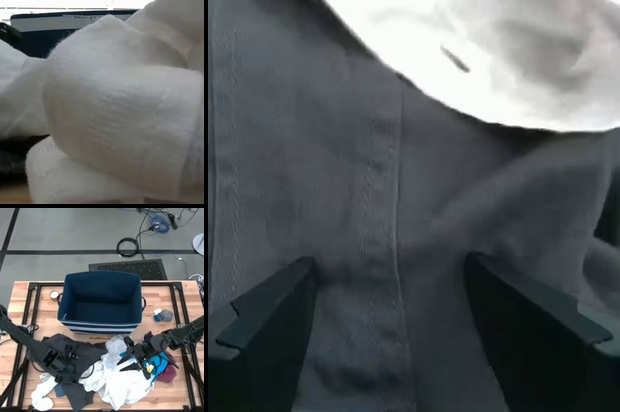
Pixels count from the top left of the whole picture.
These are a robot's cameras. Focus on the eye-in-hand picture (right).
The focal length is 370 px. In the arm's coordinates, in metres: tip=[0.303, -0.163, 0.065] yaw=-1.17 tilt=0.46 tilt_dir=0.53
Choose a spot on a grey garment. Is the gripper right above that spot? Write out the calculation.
Grey garment: pixel (369, 172)
Spot straight below the gripper: (395, 273)
Gap right in the image ≈ -0.007 m
Gap up in the image ≈ 0.031 m
Image right, in the arm's axes = (cos(yaw), sin(yaw)) = (cos(-1.17), sin(-1.17)) = (0.390, -0.921)
Image up, in the arm's axes = (-sin(yaw), cos(yaw)) = (0.921, 0.390)
Move = gap right × image right + gap up × image up = -0.007 × (0.390, -0.921) + 0.031 × (0.921, 0.390) = (0.026, 0.019) m
Target = tip + move = (0.303, -0.163) + (0.026, 0.019) = (0.329, -0.144) m
Length of the move = √(0.026² + 0.019²) = 0.032 m
Lined up (within 0.02 m)? 0.032 ≥ 0.02, so no
